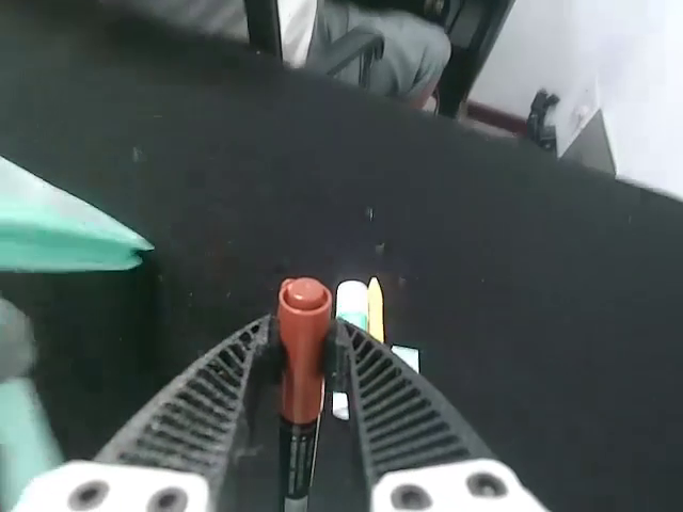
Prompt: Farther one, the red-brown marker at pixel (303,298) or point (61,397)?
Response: Point (61,397).

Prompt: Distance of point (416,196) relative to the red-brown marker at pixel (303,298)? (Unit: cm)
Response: 27.1 cm.

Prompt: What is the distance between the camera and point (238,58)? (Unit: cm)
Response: 44.7 cm.

